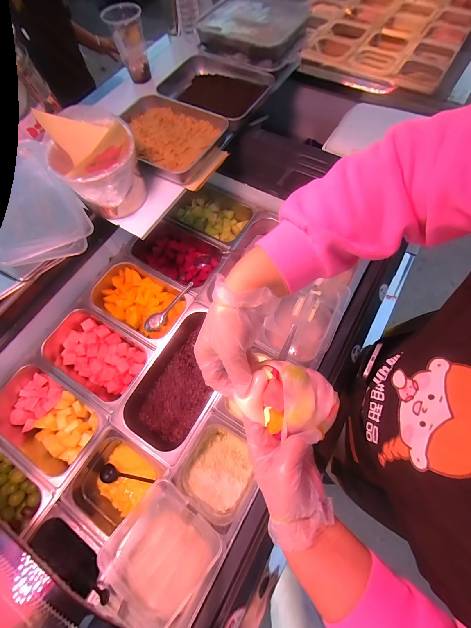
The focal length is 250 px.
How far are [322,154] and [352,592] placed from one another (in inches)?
28.67

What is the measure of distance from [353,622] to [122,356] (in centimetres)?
60.3

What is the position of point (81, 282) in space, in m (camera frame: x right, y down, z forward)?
(-0.415, -0.084, 0.677)

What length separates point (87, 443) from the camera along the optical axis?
536 mm

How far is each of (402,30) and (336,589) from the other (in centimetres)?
193.2

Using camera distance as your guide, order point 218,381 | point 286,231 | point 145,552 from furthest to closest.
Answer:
1. point 145,552
2. point 218,381
3. point 286,231

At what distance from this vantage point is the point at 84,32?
99.4cm

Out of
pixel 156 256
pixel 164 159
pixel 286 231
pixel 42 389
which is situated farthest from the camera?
pixel 156 256

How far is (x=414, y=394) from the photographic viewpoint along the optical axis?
0.255 m

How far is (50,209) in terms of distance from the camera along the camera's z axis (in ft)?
1.582

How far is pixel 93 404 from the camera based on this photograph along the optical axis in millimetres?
559

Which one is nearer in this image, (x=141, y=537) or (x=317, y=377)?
(x=317, y=377)

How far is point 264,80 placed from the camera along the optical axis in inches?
24.27

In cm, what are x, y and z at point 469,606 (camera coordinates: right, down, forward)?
(16.4, 20.6, 17.6)

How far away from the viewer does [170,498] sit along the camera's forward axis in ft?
1.534

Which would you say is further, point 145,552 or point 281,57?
point 281,57

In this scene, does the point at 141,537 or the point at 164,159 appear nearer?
the point at 141,537

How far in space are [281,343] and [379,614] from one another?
1.453 feet

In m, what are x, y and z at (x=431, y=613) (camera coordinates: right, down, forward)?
(0.177, 0.272, 0.227)

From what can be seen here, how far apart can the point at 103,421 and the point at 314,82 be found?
105.2cm

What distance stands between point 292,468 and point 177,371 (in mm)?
432

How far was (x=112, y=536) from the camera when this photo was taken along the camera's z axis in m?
0.451

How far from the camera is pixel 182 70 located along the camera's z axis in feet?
2.136
